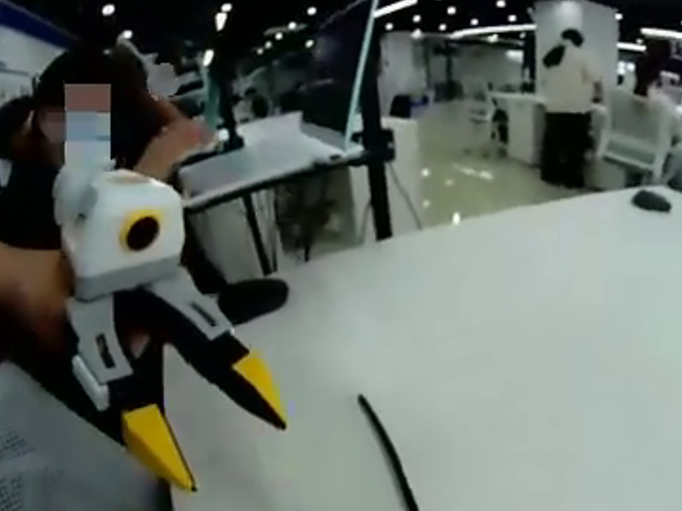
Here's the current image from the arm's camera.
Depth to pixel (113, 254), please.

8.0 in

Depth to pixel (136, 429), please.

6.9 in

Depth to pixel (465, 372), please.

13.5 in

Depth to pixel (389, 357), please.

14.9 in

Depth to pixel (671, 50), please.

87.0 in

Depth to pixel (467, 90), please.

204.2 in

